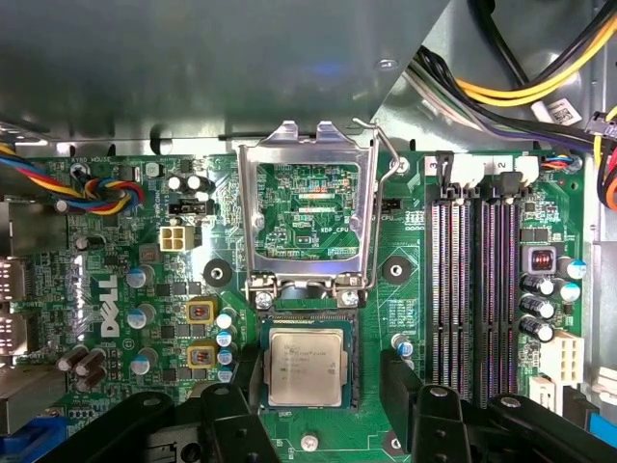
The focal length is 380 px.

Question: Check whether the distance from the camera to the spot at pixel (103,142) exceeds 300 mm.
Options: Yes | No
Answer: No

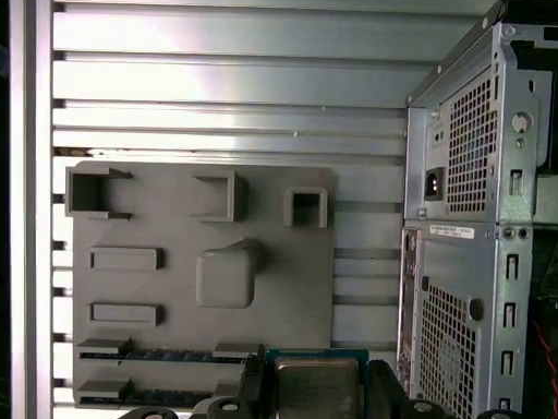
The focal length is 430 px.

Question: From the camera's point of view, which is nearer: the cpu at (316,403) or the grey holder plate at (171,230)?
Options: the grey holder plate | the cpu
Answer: the cpu

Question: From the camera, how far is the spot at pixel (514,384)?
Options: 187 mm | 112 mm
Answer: 187 mm

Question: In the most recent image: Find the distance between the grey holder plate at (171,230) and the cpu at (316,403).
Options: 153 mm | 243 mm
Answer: 243 mm

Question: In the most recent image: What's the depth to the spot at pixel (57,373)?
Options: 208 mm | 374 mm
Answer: 374 mm

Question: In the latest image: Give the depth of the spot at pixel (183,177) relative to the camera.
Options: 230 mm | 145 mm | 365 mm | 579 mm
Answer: 365 mm

